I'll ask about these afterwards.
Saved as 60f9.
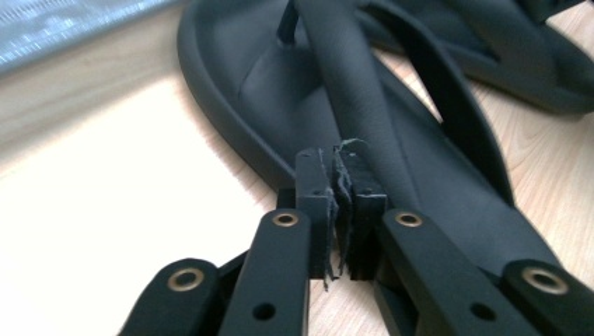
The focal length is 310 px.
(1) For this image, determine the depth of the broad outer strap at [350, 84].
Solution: 13.3 centimetres
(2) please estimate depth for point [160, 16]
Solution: 18.5 centimetres
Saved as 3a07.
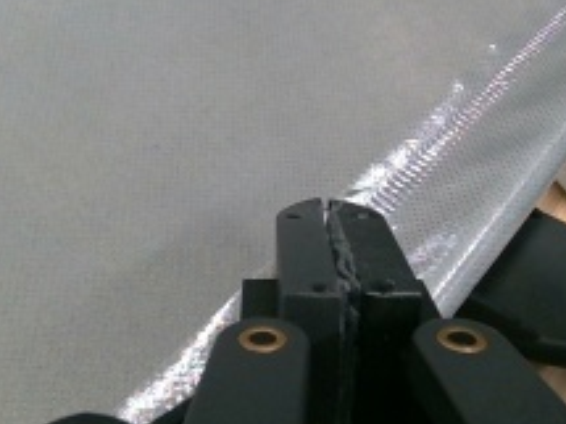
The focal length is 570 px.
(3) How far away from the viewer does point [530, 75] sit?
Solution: 16.5 centimetres
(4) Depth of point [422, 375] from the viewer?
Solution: 7.0 centimetres
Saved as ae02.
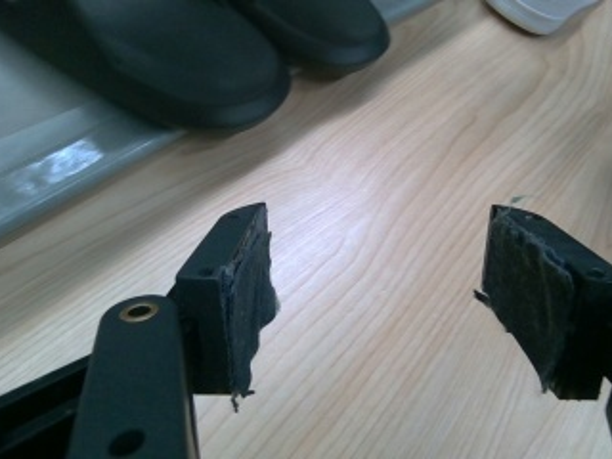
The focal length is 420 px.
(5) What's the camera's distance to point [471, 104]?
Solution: 31.0 centimetres
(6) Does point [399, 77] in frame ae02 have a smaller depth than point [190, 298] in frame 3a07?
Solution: no
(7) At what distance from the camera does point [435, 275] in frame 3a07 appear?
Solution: 10.2 centimetres
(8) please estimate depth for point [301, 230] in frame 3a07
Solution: 9.9 centimetres
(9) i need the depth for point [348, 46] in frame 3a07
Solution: 16.9 centimetres
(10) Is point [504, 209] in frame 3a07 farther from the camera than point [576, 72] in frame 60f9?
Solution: no
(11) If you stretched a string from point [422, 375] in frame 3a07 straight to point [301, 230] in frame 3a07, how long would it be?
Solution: 3.6 centimetres
